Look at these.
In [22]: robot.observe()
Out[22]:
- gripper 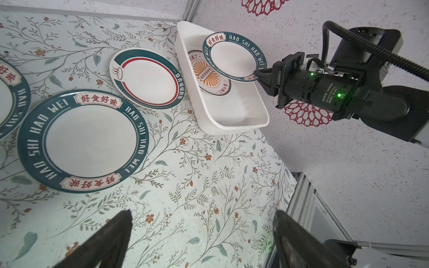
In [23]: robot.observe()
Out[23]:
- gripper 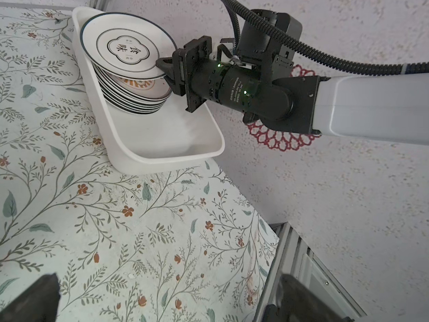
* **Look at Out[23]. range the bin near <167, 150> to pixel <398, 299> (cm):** 57.3
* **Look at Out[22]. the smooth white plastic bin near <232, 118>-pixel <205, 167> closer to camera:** pixel <205, 167>
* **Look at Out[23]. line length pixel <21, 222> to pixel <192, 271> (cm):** 25.4
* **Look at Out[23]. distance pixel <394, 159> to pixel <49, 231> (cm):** 57.1
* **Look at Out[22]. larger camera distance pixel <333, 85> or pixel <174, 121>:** pixel <174, 121>
